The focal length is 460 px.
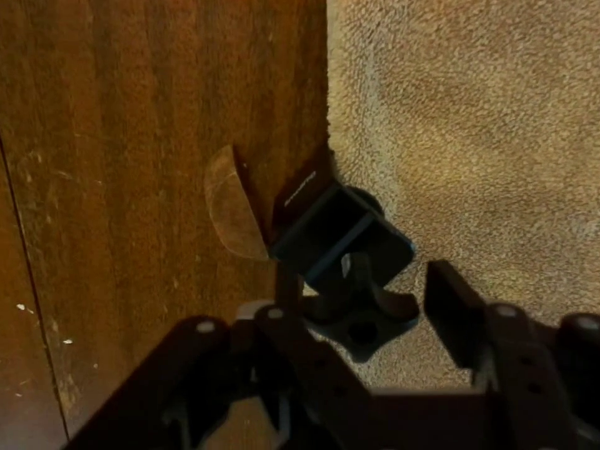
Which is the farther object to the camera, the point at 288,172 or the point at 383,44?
the point at 288,172

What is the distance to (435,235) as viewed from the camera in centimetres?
27.2

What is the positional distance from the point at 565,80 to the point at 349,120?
108mm

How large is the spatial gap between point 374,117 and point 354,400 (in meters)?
0.181

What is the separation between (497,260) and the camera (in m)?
0.280

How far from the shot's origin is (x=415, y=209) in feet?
0.870

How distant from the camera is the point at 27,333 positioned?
0.308 m

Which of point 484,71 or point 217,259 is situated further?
point 217,259

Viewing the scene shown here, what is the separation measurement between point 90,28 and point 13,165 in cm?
9.3

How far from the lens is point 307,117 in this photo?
246 millimetres

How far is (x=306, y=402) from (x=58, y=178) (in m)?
0.231

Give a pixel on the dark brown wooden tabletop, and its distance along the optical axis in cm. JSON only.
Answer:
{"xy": [127, 282], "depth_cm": 29.0}

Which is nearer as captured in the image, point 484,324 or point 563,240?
point 484,324

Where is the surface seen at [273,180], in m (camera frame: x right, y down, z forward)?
(-0.015, -0.025, 0.261)

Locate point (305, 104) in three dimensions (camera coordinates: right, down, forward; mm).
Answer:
(3, -63, 243)

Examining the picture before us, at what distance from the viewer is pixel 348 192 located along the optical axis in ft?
0.655

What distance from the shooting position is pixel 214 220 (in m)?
0.246

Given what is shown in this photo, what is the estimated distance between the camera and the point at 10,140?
25.0 centimetres
